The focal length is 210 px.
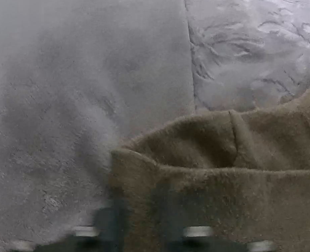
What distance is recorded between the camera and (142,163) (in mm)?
121

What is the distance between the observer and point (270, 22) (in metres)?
0.20

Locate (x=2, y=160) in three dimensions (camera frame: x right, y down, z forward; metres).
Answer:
(-0.118, 0.025, 0.127)

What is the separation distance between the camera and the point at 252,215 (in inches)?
4.44

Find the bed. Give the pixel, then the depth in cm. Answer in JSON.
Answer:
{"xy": [40, 112], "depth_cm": 13.2}

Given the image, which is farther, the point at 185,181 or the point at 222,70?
the point at 222,70

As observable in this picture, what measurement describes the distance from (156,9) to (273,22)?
5.74 inches

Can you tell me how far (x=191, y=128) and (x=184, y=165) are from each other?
0.083 feet

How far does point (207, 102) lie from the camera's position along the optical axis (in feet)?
0.51

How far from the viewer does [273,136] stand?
142mm

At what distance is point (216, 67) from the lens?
172 millimetres

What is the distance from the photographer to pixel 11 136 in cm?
13.0

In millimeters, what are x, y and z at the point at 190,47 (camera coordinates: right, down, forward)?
(33, -71, 176)

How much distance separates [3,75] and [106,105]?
0.331ft

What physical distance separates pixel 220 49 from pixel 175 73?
0.190ft

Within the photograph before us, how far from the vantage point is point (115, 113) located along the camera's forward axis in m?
0.14

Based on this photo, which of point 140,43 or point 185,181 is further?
point 140,43
